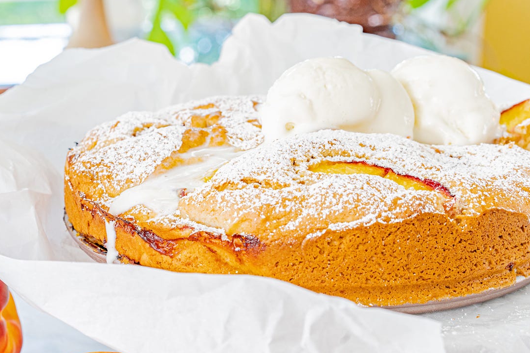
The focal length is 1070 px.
Measured in 3D, the distance from the wooden stand leg at (90, 22) to pixel (285, 329) is six hundred three millimetres.
The estimated depth of the wooden stand leg at (90, 22) from the camera is nine hundred sixty-five millimetres.
The distance between the lens and pixel (285, 329) is four hundred thirteen millimetres.
The scoop of vanilla ice cream at (335, 100) appears at a camera distance of five hundred thirty-one millimetres.
